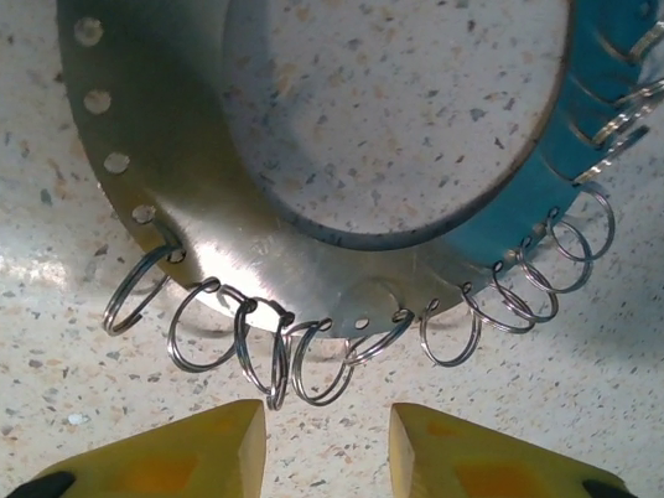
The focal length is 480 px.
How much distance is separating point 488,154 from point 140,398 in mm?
111

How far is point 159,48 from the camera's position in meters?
0.09

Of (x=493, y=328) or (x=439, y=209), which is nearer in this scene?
(x=439, y=209)

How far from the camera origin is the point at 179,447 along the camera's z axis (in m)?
0.07

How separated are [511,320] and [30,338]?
0.14 m

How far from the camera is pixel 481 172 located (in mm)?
130

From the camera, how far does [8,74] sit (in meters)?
0.08

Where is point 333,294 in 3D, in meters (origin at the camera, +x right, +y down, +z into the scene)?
(0.000, 0.012, 0.126)

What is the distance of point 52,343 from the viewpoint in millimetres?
107

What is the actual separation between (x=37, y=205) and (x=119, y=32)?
0.121 ft

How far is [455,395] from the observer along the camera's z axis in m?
0.17

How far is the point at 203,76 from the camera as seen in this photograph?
92 millimetres

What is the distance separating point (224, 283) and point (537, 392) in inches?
5.55

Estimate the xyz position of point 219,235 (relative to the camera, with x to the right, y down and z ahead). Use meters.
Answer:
(-0.026, -0.003, 0.109)

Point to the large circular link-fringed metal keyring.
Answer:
(174, 176)

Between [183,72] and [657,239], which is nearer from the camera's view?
[183,72]

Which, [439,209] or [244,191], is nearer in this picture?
[244,191]

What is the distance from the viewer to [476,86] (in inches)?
4.62
